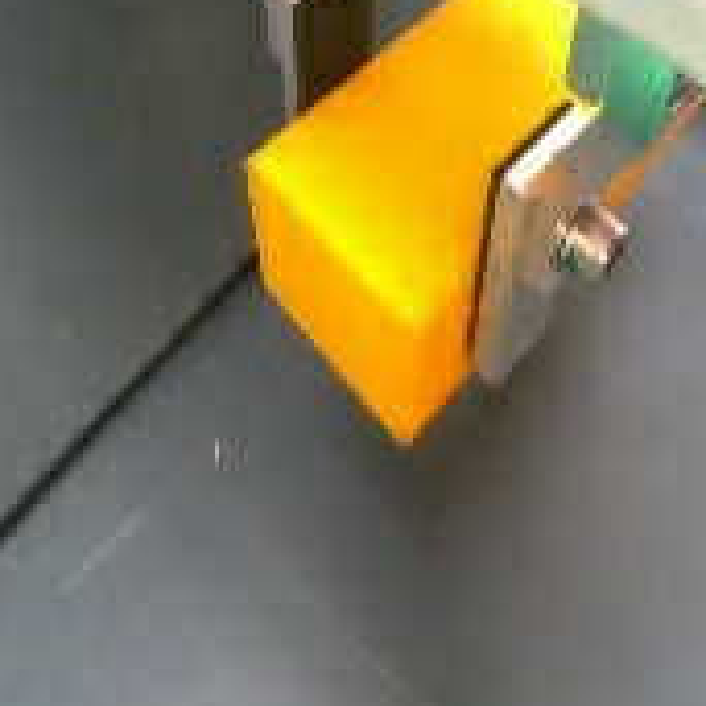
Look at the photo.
### Roughly how far is the surface at (167, 386) from the surface at (121, 154) in the actual scene? [centimeters] Answer in JSON.
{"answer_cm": 6.1}

### What's the as-the-crow-flies distance from the surface at (150, 505) to the surface at (303, 575)? [centimeters] Answer in JSON.
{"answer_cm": 5.4}

### Quick one: depth of the surface at (167, 386)? [centimeters] Answer in JSON.
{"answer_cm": 23.1}

### Which is closest to the camera between the surface at (97, 179) and the surface at (666, 625)? Answer in JSON.
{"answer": "surface at (666, 625)"}

### If I'm looking through this camera, how far away is the surface at (303, 575)? [centimeters] Answer in JSON.
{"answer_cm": 19.7}

### how about the surface at (150, 505), is it farther than 10 centimeters from the camera
Answer in JSON.
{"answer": true}

